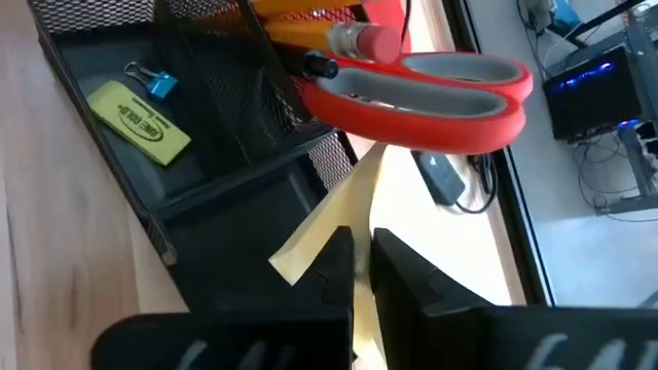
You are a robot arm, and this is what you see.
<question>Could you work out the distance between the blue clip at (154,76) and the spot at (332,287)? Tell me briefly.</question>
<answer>~6.8in</answer>
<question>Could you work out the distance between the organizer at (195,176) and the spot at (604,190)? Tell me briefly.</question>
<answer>~130.8in</answer>
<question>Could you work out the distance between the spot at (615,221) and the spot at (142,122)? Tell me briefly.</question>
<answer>~137.7in</answer>
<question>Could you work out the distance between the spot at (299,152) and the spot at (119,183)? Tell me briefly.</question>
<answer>~3.7in</answer>
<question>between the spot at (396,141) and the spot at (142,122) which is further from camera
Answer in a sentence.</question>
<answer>That would be the spot at (142,122).</answer>
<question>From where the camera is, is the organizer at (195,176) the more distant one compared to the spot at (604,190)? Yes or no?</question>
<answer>no</answer>
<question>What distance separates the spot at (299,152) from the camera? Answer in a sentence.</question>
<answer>The spot at (299,152) sits about 7.7in away.</answer>
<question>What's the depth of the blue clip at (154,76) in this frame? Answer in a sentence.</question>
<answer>The blue clip at (154,76) sits about 7.2in away.</answer>
